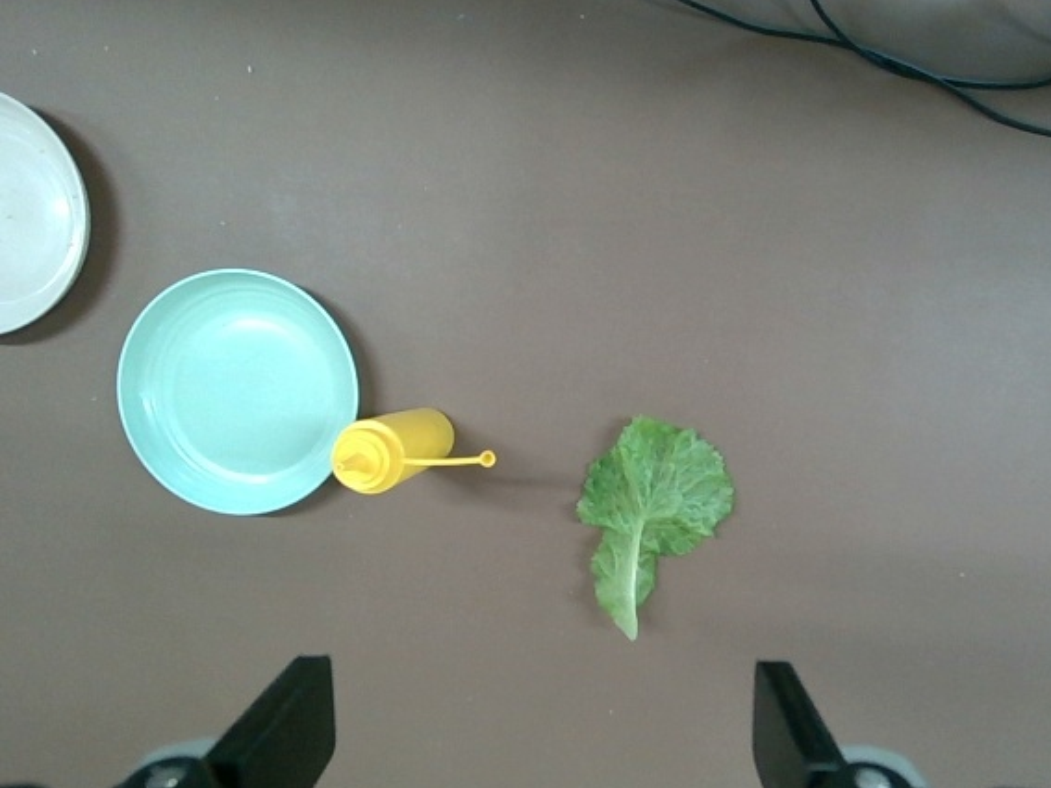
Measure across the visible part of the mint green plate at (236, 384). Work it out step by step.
Real size: about 19.7 cm
Edges: (185, 497), (285, 282)
Apparent size = sqrt((285 - 185)^2 + (497 - 282)^2) = 237 px
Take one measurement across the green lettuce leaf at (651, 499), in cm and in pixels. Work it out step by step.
Real size: about 14.1 cm
Edges: (593, 578), (698, 438)
Apparent size = sqrt((698 - 593)^2 + (578 - 438)^2) = 175 px
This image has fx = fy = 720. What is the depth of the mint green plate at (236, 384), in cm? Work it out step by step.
Depth = focal length * real size / apparent size = 720 * 19.7 / 237 = 59.8 cm
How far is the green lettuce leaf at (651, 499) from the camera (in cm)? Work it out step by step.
Depth = focal length * real size / apparent size = 720 * 14.1 / 175 = 58.0 cm
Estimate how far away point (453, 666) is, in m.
0.61
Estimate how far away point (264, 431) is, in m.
0.59
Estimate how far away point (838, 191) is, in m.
0.57
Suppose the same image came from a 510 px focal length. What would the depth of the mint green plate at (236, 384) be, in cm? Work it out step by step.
Depth = focal length * real size / apparent size = 510 * 19.7 / 237 = 42.4 cm
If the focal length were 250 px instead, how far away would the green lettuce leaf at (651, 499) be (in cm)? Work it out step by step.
Depth = focal length * real size / apparent size = 250 * 14.1 / 175 = 20.1 cm
